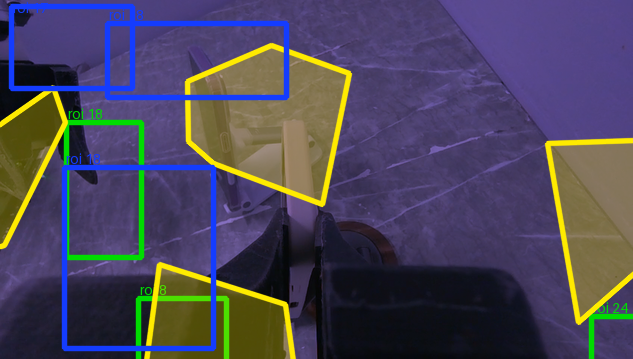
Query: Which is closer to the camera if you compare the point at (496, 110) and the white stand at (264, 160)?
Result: I'd say the point at (496, 110).
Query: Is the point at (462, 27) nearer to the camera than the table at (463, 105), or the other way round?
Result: That would be the table at (463, 105).
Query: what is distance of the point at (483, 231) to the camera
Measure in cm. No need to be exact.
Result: The camera is 27 cm from the point at (483, 231).
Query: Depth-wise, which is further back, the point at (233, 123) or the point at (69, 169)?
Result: Probably the point at (69, 169).
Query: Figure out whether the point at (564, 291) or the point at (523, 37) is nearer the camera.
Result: Pretty sure it's the point at (564, 291).
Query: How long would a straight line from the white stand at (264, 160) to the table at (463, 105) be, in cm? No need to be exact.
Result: Roughly 23 cm.
